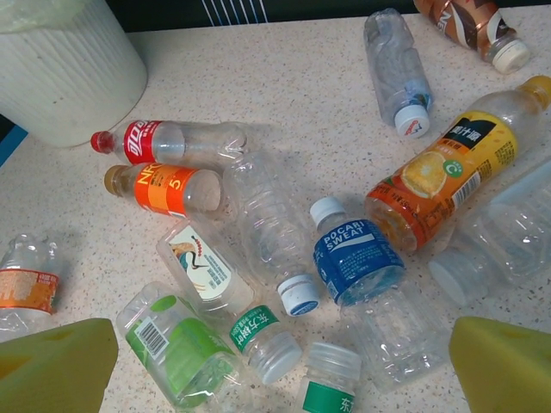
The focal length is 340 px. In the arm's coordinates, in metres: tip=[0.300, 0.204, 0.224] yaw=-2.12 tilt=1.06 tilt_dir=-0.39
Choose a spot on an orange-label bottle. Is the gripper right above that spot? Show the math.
Orange-label bottle: at (164, 189)
Spot straight below the gripper: (348, 390)
Error right in the picture ≈ -0.166 m
Error up in the picture ≈ 0.188 m
Picture right, in the arm's axes = (cos(yaw), sin(yaw)) = (cos(-2.12), sin(-2.12)) = (-0.522, -0.853)
Picture up, in the arm's axes = (-sin(yaw), cos(yaw)) = (0.853, -0.522)
Move = error right × picture right + error up × picture up = -0.166 × (-0.522, -0.853) + 0.188 × (0.853, -0.522) = (0.247, 0.043) m
New position = tip + move = (0.300, 0.204) + (0.247, 0.043) = (0.547, 0.247) m
Length of the move = √(0.247² + 0.043²) = 0.251 m
Lined up (within 0.02 m)? 0.251 ≥ 0.02, so no
